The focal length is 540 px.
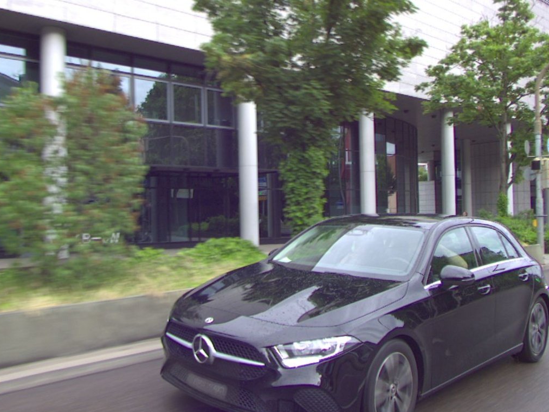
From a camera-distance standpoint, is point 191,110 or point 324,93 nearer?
point 324,93

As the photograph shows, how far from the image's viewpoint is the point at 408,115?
33.1 meters

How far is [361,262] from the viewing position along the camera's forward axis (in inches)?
185

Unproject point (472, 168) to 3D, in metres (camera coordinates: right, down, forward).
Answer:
(15.54, -2.86, 45.32)

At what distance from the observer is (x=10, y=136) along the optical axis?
7.36m

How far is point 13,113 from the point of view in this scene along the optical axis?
7485mm

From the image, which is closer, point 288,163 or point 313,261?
point 313,261

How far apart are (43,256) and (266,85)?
26.8 ft

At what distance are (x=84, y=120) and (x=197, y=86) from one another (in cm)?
1201

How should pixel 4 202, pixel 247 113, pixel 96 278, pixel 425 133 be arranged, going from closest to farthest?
pixel 4 202 < pixel 96 278 < pixel 247 113 < pixel 425 133

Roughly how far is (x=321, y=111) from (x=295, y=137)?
31.9 inches

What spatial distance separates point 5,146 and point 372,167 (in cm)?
1960

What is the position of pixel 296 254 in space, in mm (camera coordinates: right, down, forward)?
(194, 437, 5151)

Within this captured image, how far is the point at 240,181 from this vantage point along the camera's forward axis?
771 inches

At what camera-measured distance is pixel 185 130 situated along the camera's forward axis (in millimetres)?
18609

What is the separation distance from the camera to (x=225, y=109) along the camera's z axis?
23083 millimetres

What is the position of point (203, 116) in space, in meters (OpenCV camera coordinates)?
(-2.54, -3.08, 19.06)

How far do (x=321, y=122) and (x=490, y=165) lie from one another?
39793 mm

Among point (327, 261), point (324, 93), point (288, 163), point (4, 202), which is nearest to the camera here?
point (327, 261)

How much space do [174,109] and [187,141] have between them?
333 cm

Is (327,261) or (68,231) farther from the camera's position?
(68,231)

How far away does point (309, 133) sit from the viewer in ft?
41.1

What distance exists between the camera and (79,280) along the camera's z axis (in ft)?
21.3
